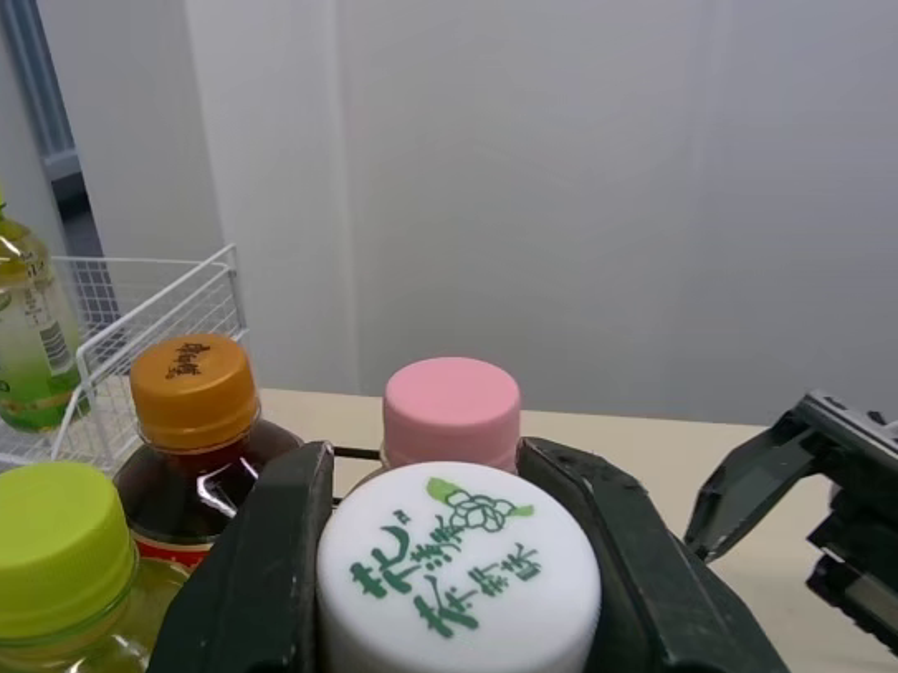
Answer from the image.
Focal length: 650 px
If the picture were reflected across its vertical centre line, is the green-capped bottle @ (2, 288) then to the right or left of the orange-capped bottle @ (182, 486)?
Right.
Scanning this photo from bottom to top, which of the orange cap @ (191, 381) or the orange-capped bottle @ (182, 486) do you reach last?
The orange cap.
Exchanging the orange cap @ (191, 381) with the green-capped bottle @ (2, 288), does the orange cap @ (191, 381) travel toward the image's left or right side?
Left.
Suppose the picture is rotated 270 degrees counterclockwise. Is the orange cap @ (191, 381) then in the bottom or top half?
Top.
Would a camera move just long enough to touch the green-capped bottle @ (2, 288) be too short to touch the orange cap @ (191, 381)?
No.
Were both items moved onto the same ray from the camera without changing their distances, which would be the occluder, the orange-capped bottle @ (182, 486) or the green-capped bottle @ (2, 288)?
The orange-capped bottle.
